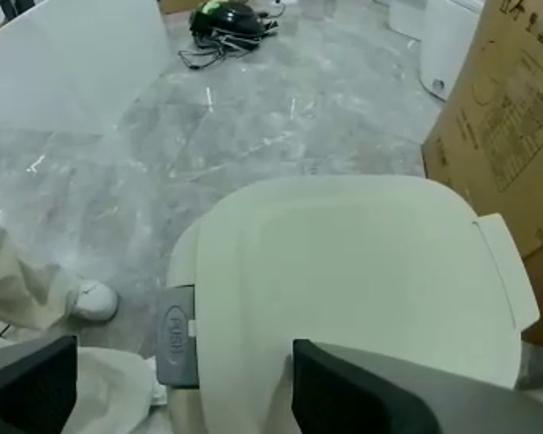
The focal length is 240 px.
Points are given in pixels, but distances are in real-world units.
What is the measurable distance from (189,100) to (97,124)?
0.41m

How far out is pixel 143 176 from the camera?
27.35 inches

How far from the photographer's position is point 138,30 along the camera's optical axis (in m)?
0.81

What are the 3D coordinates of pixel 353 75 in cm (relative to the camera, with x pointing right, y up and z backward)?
(41.2, 63.6, -107.3)

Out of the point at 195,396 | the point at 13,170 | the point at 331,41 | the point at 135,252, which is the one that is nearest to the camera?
the point at 195,396

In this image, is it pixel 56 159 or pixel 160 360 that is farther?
pixel 56 159

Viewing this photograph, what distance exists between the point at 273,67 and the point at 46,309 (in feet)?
4.19

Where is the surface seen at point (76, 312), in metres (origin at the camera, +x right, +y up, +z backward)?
(-0.417, -0.222, -0.389)

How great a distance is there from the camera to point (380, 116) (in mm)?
913

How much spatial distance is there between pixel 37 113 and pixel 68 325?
41.63 inches

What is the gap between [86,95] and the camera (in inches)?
26.22

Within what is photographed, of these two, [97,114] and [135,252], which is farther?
[97,114]

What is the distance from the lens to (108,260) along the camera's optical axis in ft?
1.76

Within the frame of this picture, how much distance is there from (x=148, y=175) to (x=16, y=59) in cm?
76.8

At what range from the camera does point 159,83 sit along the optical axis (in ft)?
3.31

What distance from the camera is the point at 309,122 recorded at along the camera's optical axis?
0.86m

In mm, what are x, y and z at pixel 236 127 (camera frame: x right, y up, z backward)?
(-111, 319, -833)

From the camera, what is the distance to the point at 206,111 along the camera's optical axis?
0.88m

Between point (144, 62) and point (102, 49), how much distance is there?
0.882 feet

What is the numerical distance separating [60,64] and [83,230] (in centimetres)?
60.6

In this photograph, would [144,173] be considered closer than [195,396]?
No

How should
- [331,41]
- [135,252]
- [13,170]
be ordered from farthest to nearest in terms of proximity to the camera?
1. [331,41]
2. [13,170]
3. [135,252]

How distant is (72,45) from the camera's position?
534 millimetres
